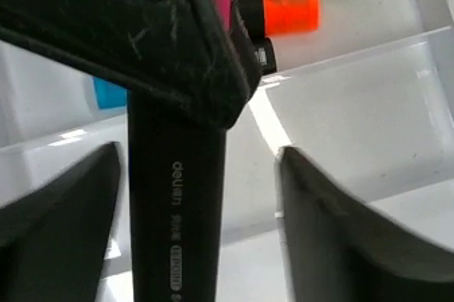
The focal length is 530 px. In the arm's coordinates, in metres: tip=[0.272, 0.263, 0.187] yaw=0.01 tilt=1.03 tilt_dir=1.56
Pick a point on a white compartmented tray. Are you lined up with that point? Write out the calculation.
White compartmented tray: at (372, 92)
Where the gripper would land if it went straight down: (199, 158)
Error right in the image ~ 0.100 m
Error up in the image ~ 0.045 m
Image right, in the arm's axes = (cos(yaw), sin(yaw)) = (cos(0.01), sin(0.01)) = (1.000, 0.010)
Image up, in the arm's axes = (-sin(yaw), cos(yaw)) = (-0.010, 1.000)
Move = error right * image right + error up * image up = 0.100 * (1.000, 0.010) + 0.045 * (-0.010, 1.000) = (0.100, 0.046) m
Goal = tip + move = (0.272, 0.263) + (0.100, 0.046) = (0.372, 0.309) m
Length of the move = sqrt(0.100**2 + 0.046**2) = 0.110 m
Lined up (within 0.02 m)? 0.110 >= 0.02, so no
